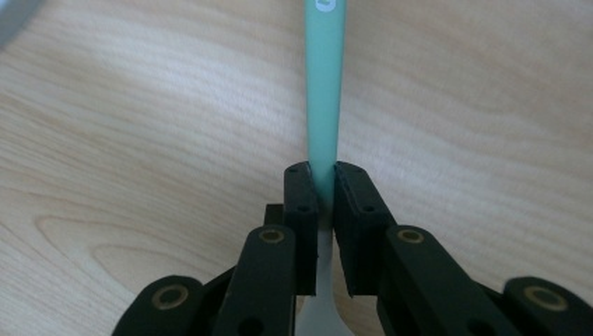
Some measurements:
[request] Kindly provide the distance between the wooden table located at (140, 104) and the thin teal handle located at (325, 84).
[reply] 10 cm
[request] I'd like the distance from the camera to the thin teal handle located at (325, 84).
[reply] 8 cm
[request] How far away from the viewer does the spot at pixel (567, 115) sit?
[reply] 13 cm
